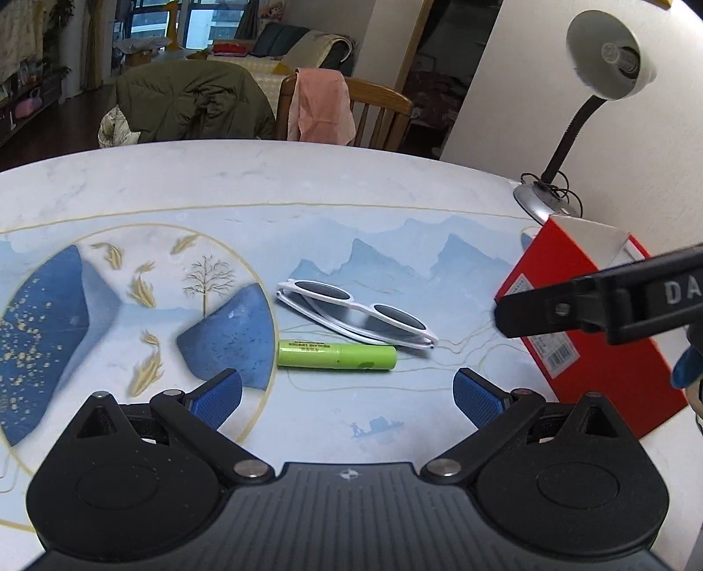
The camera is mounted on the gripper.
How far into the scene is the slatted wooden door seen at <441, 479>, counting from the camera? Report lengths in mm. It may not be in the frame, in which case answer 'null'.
null
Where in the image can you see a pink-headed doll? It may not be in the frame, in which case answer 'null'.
null
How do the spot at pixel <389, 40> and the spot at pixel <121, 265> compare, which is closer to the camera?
spot at pixel <121, 265>
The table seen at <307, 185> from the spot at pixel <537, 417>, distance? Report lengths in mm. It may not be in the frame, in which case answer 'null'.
364
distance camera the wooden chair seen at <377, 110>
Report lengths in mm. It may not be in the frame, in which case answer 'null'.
1033
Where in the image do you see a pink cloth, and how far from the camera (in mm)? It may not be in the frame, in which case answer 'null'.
<320, 105>, 904 mm
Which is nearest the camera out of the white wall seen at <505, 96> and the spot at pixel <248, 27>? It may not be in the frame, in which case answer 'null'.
white wall seen at <505, 96>
